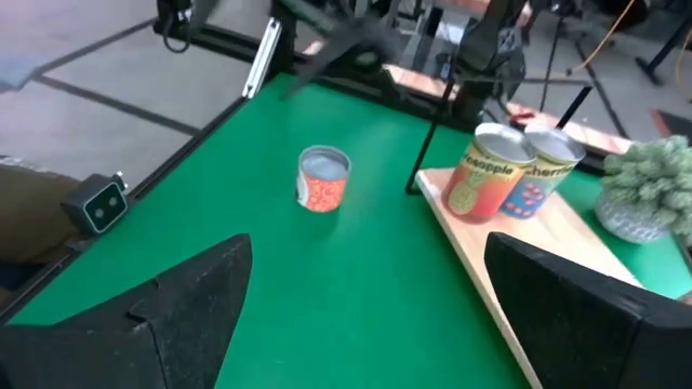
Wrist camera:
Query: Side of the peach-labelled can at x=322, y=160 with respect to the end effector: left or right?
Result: Left, I think.
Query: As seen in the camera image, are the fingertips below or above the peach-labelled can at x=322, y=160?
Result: In the camera image, the fingertips are below the peach-labelled can at x=322, y=160.
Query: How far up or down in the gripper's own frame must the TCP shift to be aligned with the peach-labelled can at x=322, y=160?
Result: Move 6.1 centimeters down.
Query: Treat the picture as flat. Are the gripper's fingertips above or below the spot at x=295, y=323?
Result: The gripper's fingertips appear above the spot at x=295, y=323 in the picture.
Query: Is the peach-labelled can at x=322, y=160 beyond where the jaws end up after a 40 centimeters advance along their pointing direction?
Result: No.
